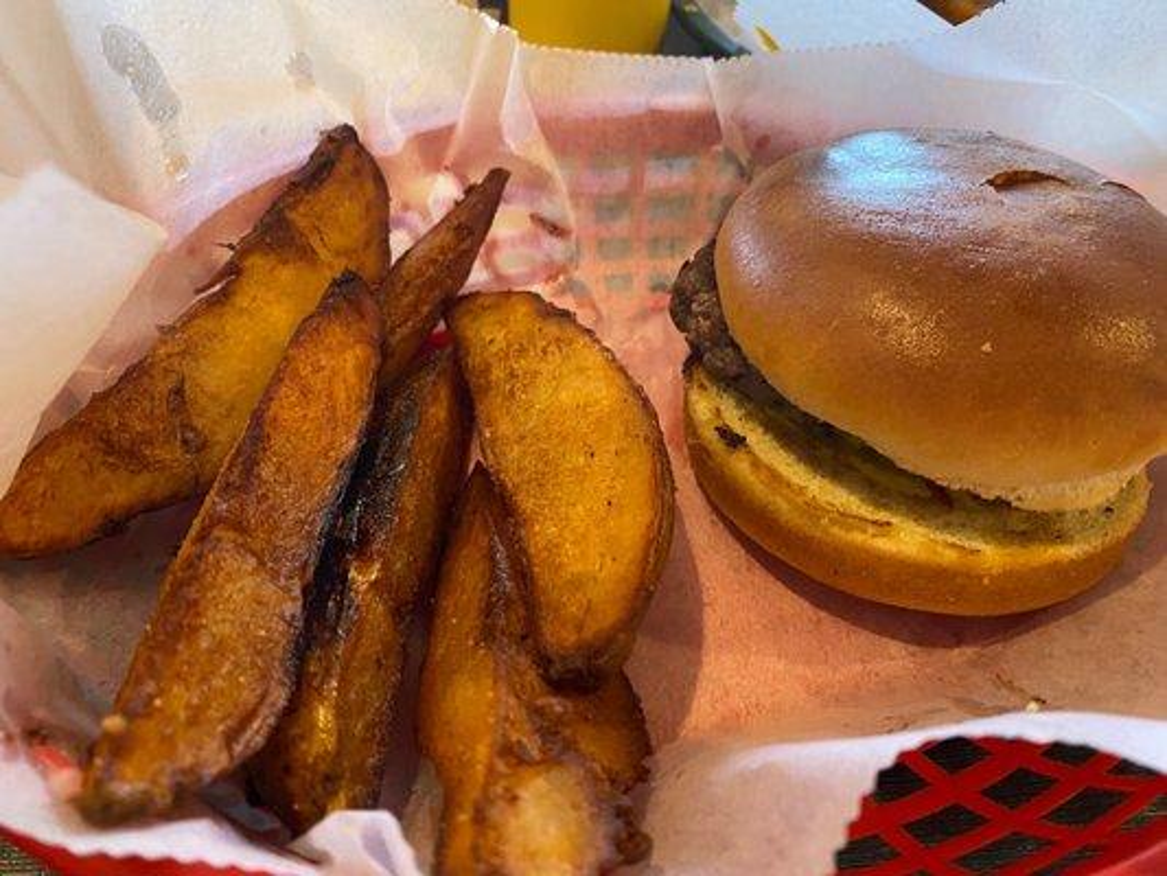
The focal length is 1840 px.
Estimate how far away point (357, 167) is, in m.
0.402
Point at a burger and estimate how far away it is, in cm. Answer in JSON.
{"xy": [933, 366], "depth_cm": 37.5}
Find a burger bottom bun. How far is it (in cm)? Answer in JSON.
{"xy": [892, 513], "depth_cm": 39.3}
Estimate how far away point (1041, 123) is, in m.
0.460
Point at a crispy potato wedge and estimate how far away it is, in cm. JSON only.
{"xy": [241, 577], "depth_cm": 32.0}
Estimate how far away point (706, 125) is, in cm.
46.5
